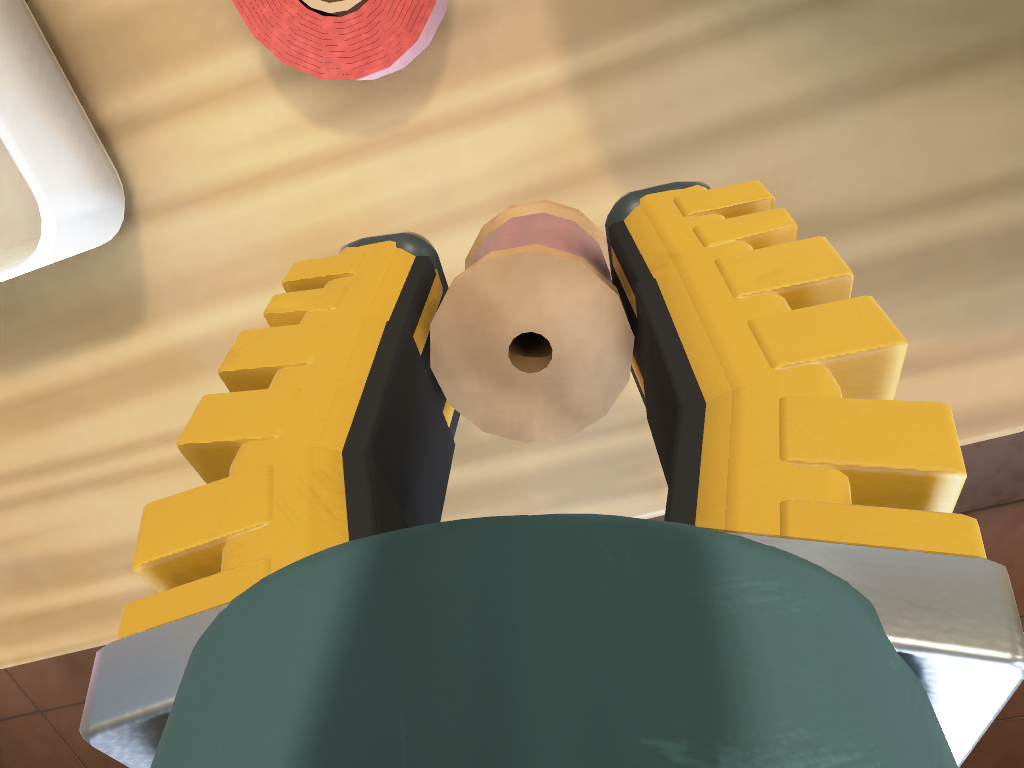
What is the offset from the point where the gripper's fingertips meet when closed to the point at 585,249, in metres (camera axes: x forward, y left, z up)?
(0.001, -0.009, 0.013)

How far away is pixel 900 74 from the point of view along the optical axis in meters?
0.17

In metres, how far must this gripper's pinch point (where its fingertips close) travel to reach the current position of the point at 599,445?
0.11

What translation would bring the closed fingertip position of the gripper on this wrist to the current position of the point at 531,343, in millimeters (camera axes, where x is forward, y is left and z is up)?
(1, 0, -3)

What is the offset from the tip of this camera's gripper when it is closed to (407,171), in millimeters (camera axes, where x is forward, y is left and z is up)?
(69, 32, 48)

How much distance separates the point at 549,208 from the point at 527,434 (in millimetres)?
49

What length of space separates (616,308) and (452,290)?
0.081ft

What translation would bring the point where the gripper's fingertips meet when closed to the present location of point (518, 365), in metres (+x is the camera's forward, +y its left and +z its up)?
(-0.010, 0.003, -0.007)

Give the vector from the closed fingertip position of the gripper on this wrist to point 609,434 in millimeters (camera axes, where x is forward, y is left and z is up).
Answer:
(97, -27, -26)

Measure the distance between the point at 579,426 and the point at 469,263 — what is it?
0.158ft

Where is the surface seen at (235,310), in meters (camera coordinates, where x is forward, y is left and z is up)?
(0.207, 0.084, 0.022)

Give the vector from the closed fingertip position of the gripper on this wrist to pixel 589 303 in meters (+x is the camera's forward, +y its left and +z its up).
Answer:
(-0.016, -0.008, 0.002)

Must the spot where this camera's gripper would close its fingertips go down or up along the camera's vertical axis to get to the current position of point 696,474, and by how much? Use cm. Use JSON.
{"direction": "down", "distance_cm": 2.0}

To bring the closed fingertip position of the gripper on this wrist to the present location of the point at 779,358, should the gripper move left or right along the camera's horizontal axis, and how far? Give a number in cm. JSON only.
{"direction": "right", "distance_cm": 2.6}

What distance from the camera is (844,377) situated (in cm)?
7.7

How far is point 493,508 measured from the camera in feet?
0.75

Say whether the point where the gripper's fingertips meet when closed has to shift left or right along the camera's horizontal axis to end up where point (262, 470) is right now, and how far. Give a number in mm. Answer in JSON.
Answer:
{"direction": "left", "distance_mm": 33}

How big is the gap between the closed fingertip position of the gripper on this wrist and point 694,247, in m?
0.03

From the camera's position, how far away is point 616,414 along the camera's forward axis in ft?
0.70

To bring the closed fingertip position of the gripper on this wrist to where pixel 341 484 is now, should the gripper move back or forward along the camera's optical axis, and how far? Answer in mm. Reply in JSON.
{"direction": "back", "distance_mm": 38}
